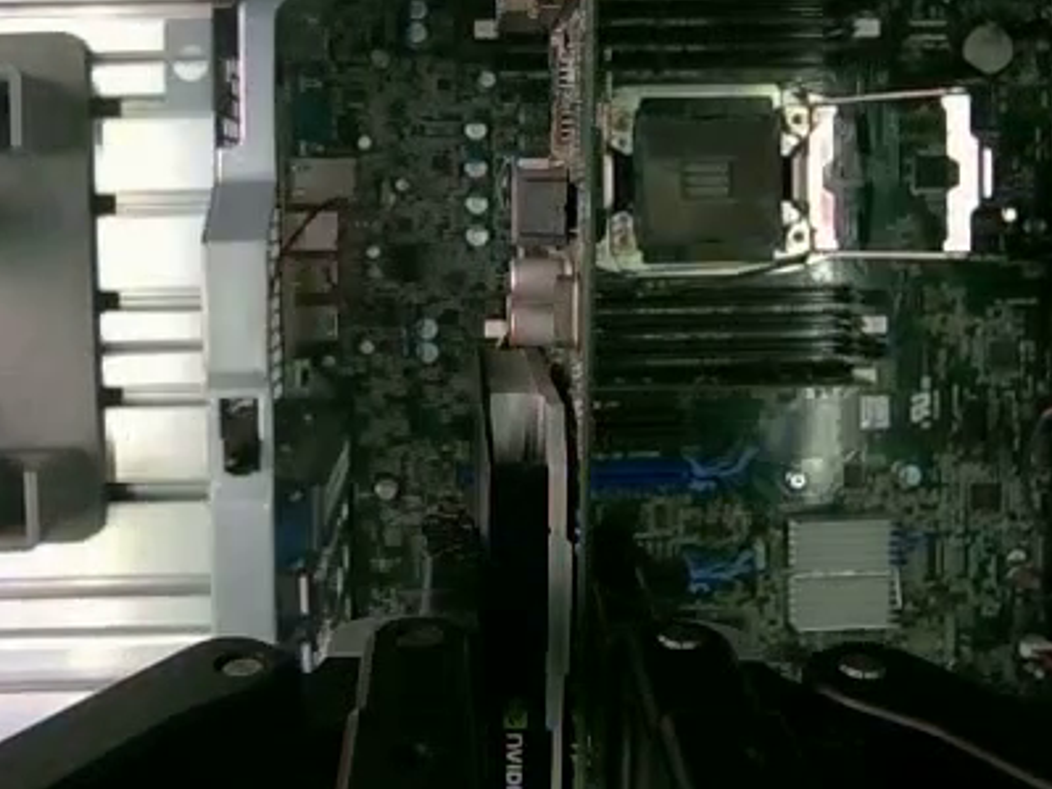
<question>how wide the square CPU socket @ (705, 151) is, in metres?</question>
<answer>0.060 m.</answer>
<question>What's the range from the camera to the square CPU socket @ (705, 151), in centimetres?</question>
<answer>41.2 cm.</answer>
